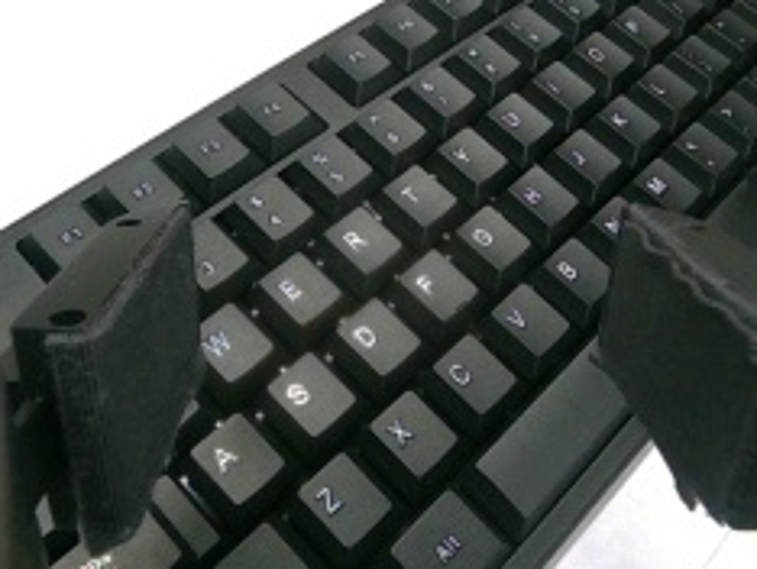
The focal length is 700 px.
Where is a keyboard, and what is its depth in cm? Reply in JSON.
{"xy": [596, 72], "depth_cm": 19.0}
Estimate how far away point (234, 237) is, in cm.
15.7
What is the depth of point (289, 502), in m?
0.132
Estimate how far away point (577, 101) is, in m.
0.183
